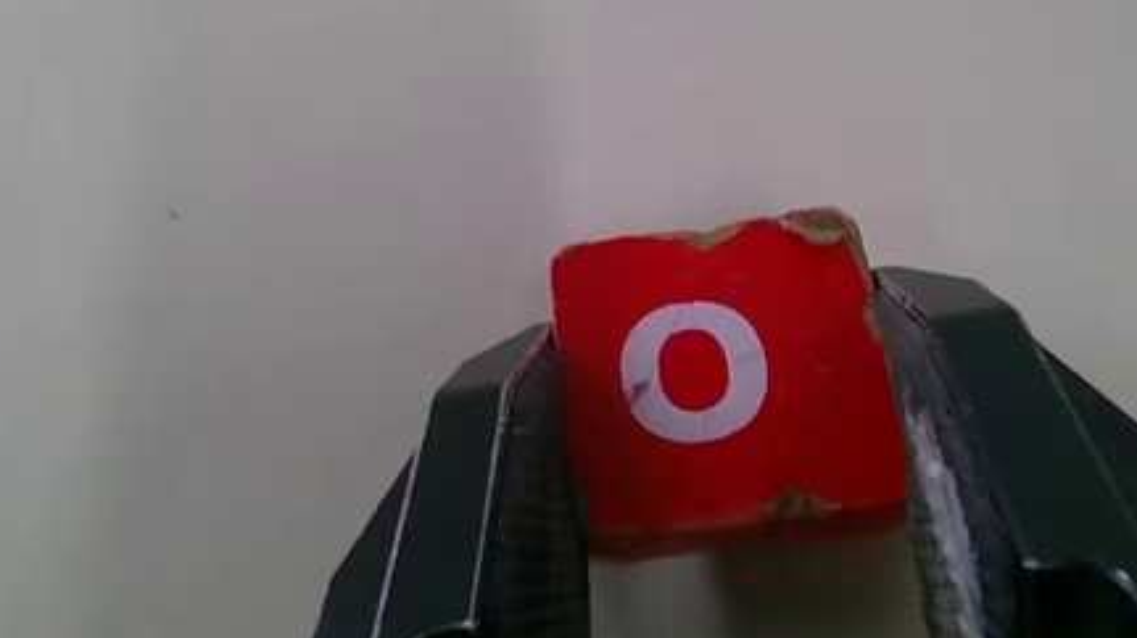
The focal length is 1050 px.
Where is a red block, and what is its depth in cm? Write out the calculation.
Location: (732, 417)
Edges: (705, 236), (748, 536)
Size in pixels = √((748 − 705)² + (536 − 236)²) = 303 px
Physical size ≈ 2.9 cm
Distance from the camera = focal length × physical size / size in pixels = 1050 × 2.9 / 303 = 10.0 cm
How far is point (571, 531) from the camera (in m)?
0.092
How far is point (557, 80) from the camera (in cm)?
12.9
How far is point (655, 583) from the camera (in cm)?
10.7
